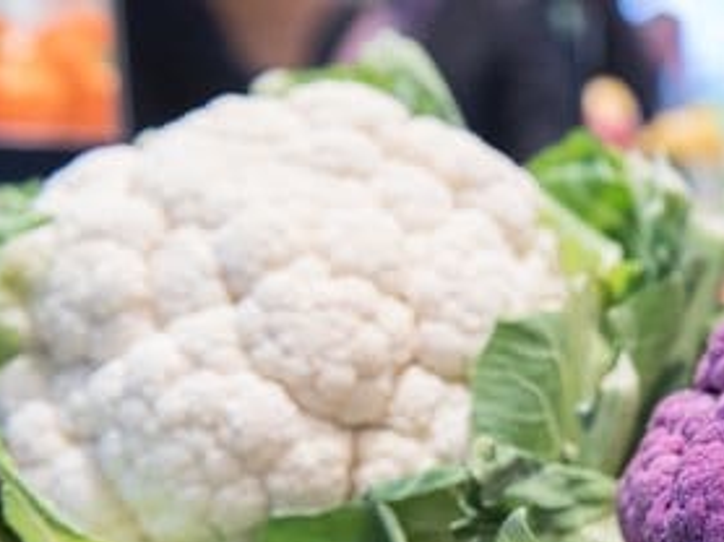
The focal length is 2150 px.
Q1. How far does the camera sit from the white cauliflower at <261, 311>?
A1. Approx. 59.3 cm.

